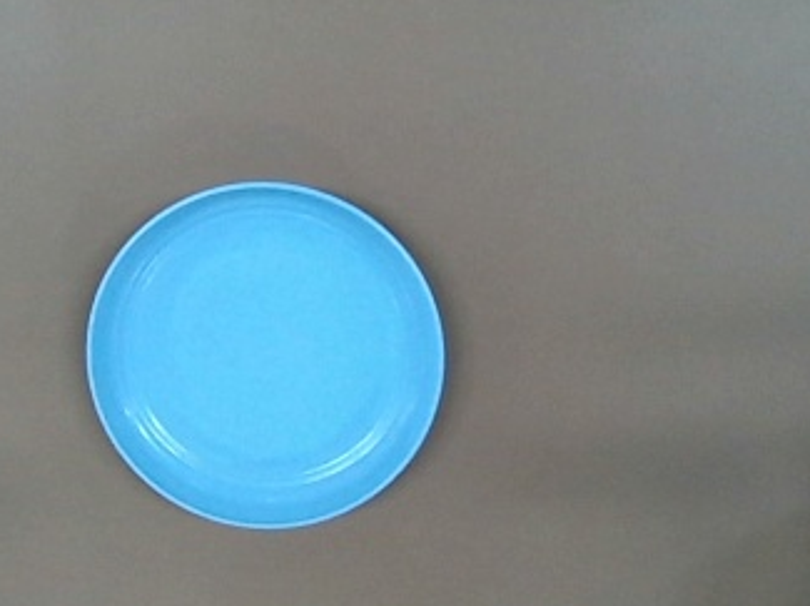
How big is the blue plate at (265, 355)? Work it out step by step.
True span ≈ 20.2 cm
Edges: (85, 356), (444, 356)
Span in pixels = 444 - 85 = 359 px
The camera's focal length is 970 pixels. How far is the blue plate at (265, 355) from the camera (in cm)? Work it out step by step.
Distance = focal length * true span / span in pixels = 970 * 20.2 / 359 = 54.6 cm
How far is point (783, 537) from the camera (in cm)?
57.4
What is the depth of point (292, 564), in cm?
59.1
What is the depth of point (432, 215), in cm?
54.0
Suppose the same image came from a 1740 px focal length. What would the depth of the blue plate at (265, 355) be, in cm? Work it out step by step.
Distance = focal length * true span / span in pixels = 1740 * 20.2 / 359 = 97.9 cm
